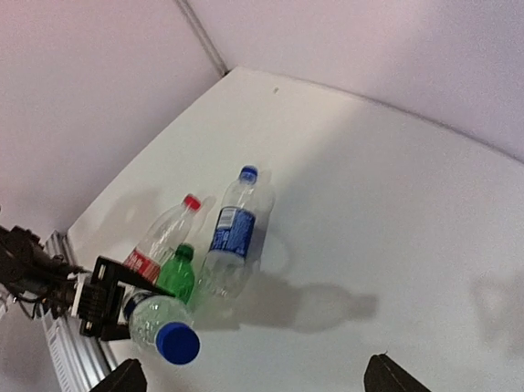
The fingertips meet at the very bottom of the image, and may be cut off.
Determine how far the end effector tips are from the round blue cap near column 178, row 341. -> Looks like 114 mm.
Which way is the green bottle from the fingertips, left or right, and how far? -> About 123 mm to the left.
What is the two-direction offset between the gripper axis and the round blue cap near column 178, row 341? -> You'd move 49 mm to the left and 67 mm down.
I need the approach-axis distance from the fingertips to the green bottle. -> It's 342 mm.
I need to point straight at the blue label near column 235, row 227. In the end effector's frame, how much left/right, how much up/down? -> The in-plane displacement from the gripper axis to the blue label near column 235, row 227 amounts to 24 mm to the left and 123 mm down.
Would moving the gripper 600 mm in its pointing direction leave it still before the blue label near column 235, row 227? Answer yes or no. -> no
